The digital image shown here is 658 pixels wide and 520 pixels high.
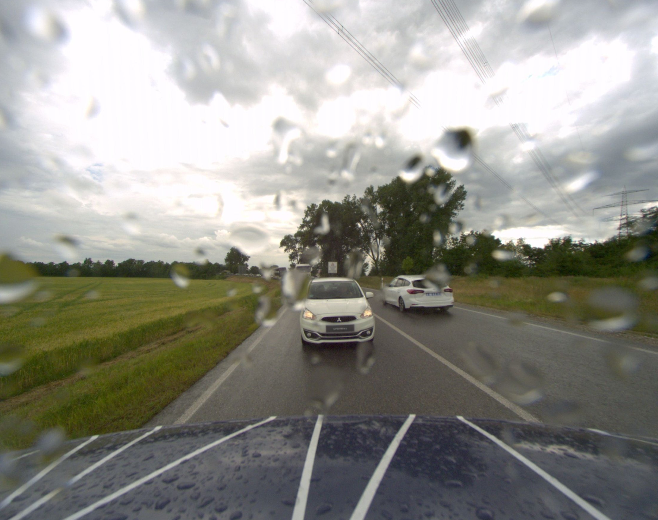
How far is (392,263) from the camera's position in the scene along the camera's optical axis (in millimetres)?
80641

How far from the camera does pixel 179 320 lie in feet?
38.4

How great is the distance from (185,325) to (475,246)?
5812 cm

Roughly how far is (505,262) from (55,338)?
54416 mm

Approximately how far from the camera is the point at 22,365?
5395 millimetres

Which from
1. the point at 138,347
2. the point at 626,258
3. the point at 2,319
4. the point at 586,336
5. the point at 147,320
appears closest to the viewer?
the point at 586,336

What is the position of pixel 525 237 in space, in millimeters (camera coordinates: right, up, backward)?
(36851, 4061, -52486)

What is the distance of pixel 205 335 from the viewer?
9.24 meters

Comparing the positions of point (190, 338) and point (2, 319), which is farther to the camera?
point (2, 319)

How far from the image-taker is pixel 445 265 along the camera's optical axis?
61.6 m

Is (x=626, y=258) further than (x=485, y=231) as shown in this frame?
No

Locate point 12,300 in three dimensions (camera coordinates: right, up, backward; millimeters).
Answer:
(-28518, -3700, -23313)

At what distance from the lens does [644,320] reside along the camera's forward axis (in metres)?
8.43

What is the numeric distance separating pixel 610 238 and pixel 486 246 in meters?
18.0

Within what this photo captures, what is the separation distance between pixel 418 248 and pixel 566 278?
38.3 m

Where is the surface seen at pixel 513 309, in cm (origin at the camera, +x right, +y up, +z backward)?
(779, -213, -1157)

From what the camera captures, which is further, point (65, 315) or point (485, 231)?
point (485, 231)

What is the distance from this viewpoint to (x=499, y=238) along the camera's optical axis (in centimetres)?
6482

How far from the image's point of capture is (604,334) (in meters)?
6.86

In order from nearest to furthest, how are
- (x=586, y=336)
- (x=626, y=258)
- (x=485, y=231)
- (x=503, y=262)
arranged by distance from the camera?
(x=586, y=336), (x=626, y=258), (x=503, y=262), (x=485, y=231)

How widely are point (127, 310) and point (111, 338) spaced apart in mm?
10147

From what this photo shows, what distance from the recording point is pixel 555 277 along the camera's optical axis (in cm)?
3280

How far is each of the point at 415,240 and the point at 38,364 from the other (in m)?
70.8
